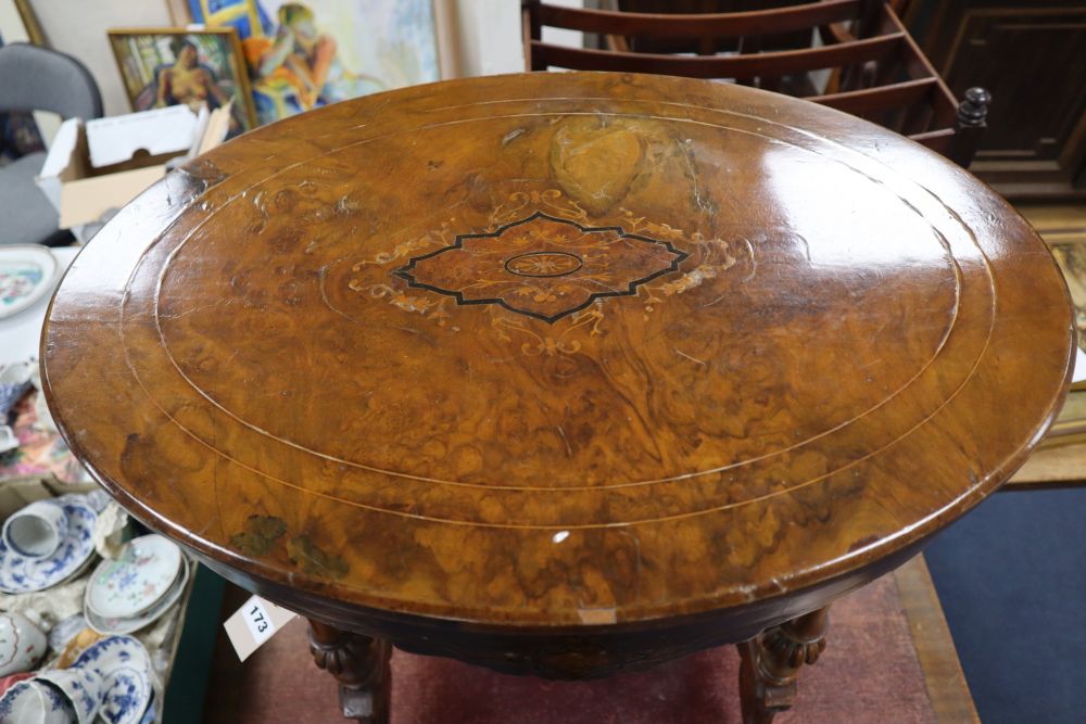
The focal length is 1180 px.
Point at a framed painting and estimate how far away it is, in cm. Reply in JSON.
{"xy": [185, 71], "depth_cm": 244.1}
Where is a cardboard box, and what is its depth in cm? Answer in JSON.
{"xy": [121, 157], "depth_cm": 209.3}
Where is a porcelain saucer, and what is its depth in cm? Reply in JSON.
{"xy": [146, 614], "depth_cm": 146.2}
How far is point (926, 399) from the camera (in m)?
1.019
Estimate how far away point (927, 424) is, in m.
1.002
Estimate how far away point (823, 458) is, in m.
0.981
